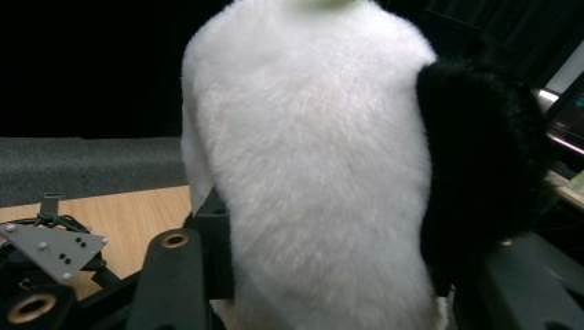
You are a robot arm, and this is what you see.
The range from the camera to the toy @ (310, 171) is 6.8 cm.
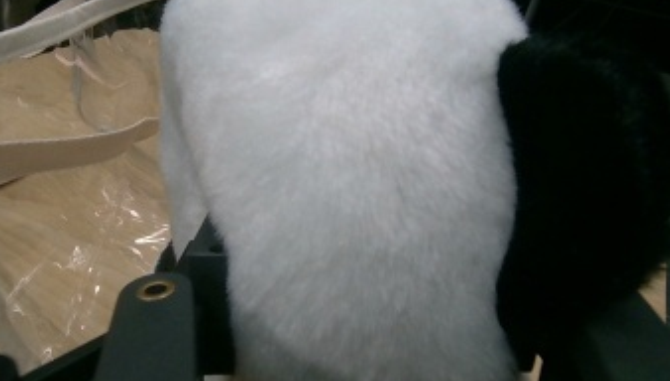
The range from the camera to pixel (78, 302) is 30.2 cm.
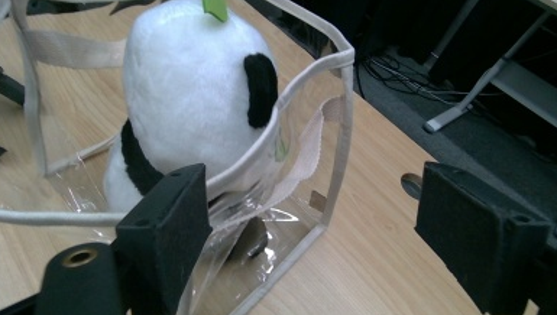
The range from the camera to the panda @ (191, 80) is 17.3 cm.
